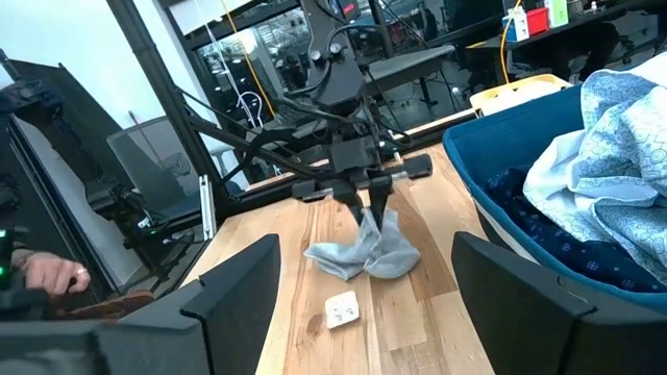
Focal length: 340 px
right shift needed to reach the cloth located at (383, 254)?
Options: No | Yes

Yes

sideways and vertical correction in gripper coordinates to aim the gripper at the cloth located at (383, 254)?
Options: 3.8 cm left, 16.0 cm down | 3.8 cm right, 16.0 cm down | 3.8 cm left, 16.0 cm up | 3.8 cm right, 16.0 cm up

3.8 cm right, 16.0 cm down

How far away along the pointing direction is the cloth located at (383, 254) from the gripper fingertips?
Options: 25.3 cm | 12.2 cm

25.3 cm

